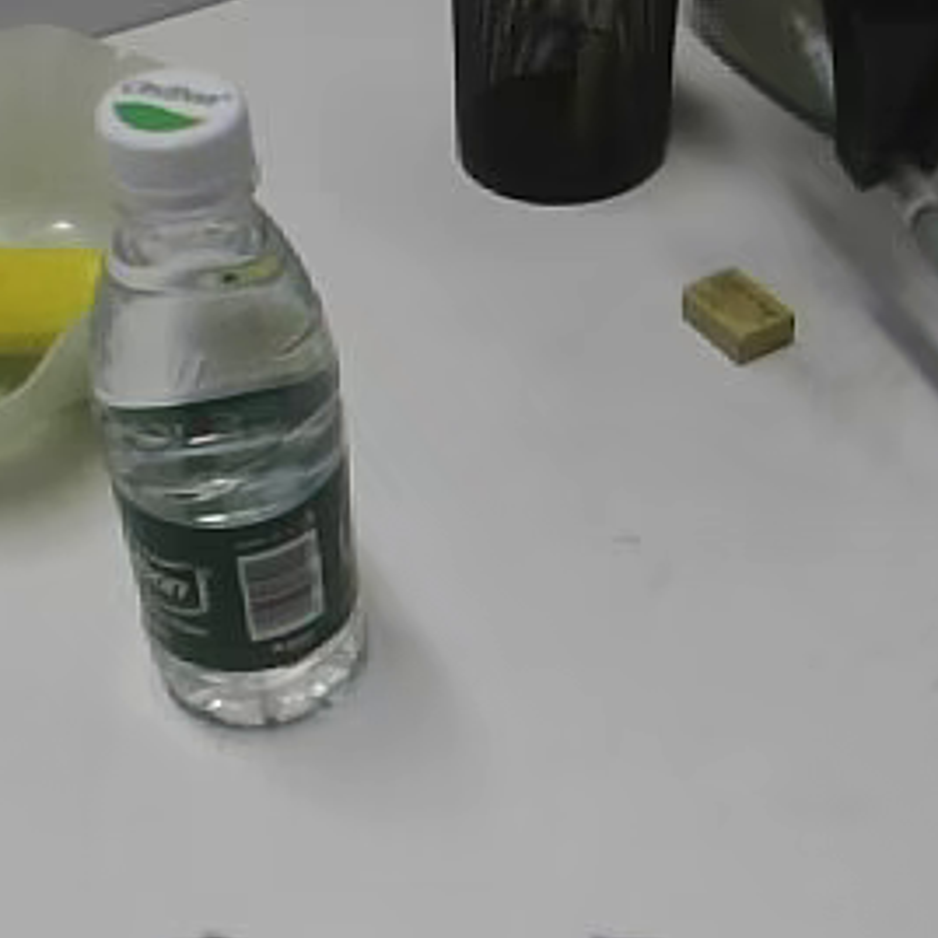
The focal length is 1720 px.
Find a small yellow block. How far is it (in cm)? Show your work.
Pixel: (747, 320)
Edges: (697, 281), (778, 348)
Size in the image = √((778 - 697)² + (348 - 281)²) = 105 px
True size ≈ 3.5 cm
Distance from the camera = focal length × true size / size in the image = 1720 × 3.5 / 105 = 57.3 cm
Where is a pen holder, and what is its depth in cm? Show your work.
Pixel: (565, 12)
Edges: (453, 15), (677, 15)
Size in the image = 677 - 453 = 224 px
True size ≈ 7.5 cm
Distance from the camera = focal length × true size / size in the image = 1720 × 7.5 / 224 = 57.6 cm
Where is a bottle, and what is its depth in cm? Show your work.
Pixel: (208, 337)
Edges: (96, 410), (336, 386)
Size in the image = √((336 - 96)² + (410 - 386)²) = 241 px
True size ≈ 5.5 cm
Distance from the camera = focal length × true size / size in the image = 1720 × 5.5 / 241 = 39.3 cm
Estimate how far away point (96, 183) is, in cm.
61.3
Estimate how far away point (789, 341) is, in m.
0.548
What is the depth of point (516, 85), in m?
0.587
